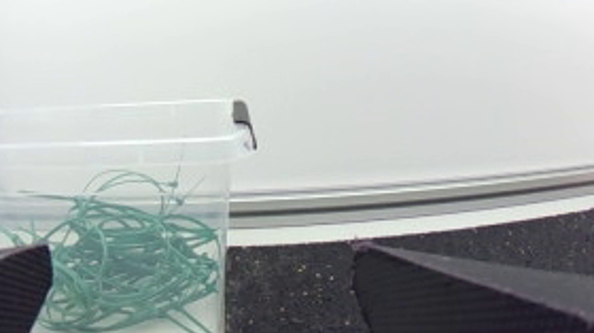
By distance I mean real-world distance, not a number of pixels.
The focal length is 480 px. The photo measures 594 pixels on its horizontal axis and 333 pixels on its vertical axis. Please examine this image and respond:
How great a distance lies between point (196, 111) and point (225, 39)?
0.517 feet

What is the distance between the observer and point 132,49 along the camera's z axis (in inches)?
22.41

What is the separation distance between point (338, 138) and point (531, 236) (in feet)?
0.933

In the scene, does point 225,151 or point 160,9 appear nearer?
point 225,151

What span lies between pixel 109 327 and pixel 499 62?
23.80 inches

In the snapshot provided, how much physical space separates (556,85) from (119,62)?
649mm

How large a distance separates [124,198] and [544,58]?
63.8cm

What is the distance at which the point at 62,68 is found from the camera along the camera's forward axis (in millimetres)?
561

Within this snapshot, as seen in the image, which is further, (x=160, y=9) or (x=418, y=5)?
(x=418, y=5)

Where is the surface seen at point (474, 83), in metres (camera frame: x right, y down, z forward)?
(0.258, -0.112, 0.653)

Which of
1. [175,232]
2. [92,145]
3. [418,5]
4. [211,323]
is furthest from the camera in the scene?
[418,5]

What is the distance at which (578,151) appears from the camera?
0.716m

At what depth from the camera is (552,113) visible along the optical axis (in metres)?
0.688

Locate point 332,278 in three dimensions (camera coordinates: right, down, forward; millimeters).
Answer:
(36, 108, 456)

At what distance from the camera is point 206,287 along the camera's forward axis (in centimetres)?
35.5

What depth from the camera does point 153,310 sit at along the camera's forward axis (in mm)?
354

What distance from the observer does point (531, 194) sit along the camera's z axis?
670 mm

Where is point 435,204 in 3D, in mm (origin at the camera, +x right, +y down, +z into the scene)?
(193, 54, 646)

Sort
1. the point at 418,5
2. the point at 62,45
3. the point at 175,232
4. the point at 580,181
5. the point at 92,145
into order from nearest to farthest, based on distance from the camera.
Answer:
the point at 92,145 → the point at 175,232 → the point at 62,45 → the point at 418,5 → the point at 580,181

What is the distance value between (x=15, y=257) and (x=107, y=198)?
0.846ft

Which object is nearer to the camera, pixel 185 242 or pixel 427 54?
pixel 185 242

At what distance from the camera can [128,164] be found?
29.4 centimetres

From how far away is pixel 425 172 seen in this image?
26.66 inches
